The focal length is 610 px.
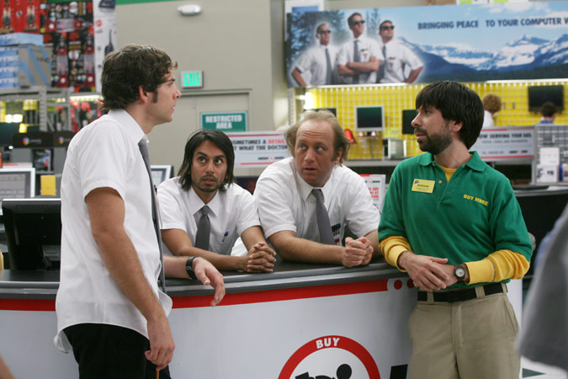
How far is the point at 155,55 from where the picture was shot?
5.71 feet

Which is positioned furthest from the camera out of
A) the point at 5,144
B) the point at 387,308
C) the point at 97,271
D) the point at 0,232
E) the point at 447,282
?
the point at 5,144

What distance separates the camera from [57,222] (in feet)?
7.50

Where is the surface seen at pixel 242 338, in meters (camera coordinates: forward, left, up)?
(2.18, 0.15, -0.54)

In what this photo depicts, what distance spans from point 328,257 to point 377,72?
24.0 feet

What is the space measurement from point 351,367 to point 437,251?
2.00 feet

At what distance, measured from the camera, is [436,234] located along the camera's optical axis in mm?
2006

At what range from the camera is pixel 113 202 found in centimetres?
155

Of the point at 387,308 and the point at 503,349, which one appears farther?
the point at 387,308

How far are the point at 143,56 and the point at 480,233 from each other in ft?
3.89

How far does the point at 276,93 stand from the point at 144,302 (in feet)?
26.0

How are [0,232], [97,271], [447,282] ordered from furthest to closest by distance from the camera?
[0,232] > [447,282] > [97,271]

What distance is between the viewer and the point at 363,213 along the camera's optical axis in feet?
8.89

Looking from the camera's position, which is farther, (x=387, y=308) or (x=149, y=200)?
(x=387, y=308)

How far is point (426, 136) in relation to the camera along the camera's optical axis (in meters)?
2.04

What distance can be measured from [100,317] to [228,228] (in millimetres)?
1051

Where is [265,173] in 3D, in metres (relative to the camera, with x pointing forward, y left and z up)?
(2.70, 0.08, 0.07)

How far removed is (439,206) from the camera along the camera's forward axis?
6.53 feet

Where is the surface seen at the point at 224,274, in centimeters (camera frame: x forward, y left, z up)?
(219, 22, -30)

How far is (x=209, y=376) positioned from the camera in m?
2.19

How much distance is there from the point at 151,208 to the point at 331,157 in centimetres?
115

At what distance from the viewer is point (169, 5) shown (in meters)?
9.41
